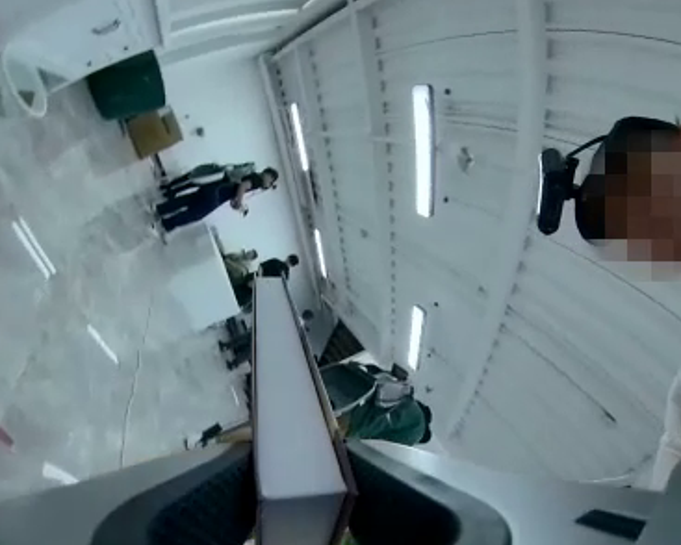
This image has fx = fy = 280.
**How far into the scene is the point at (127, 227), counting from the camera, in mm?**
1895 mm

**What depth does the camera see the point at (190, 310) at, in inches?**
109.0 in

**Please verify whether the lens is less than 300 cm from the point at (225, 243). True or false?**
false

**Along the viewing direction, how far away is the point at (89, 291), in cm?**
100.9 cm

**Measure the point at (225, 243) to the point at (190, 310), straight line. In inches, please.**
125.5 in

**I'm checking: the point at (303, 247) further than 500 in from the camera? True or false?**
false

